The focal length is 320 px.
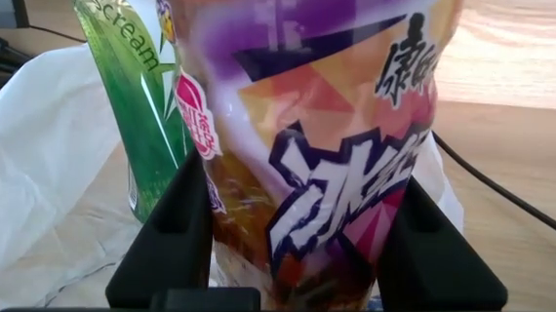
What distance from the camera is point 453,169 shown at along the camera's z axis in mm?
266

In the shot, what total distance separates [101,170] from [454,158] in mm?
279

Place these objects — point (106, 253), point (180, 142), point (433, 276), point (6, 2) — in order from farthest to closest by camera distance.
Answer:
point (6, 2) > point (106, 253) > point (180, 142) > point (433, 276)

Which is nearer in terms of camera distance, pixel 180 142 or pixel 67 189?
pixel 180 142

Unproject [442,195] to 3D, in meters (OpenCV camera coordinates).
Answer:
(0.081, 0.020, 0.164)

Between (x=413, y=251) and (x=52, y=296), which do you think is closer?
(x=413, y=251)

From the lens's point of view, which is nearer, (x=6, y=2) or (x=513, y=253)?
(x=513, y=253)

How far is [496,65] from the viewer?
0.356 metres

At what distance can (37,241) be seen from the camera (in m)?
0.176

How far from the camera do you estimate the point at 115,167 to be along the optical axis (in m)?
0.226

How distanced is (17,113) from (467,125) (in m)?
0.366

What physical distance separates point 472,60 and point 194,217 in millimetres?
378

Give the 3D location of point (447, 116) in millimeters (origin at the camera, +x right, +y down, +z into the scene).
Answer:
(178, -41, 349)

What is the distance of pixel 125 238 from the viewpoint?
0.194 m

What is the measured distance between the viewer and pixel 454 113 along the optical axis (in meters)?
0.354

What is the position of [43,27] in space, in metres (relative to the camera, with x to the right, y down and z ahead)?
(-0.348, -0.190, 0.459)

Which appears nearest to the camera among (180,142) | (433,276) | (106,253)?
(433,276)

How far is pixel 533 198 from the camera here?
23.9 cm

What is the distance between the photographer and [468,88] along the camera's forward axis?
0.373m

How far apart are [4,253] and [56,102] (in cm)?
8.3

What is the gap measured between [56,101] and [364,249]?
18.4cm

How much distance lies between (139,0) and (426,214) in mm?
120

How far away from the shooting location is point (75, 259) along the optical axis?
18.1cm
